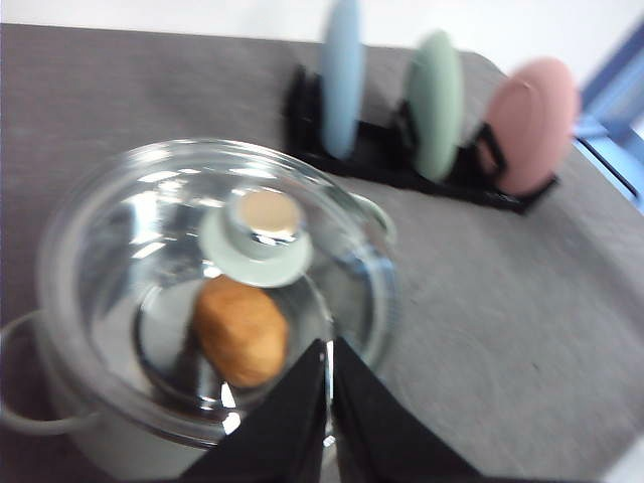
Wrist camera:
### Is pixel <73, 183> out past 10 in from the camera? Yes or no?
yes

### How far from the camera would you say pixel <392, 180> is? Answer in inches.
26.1 in

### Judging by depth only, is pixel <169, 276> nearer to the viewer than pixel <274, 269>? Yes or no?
no

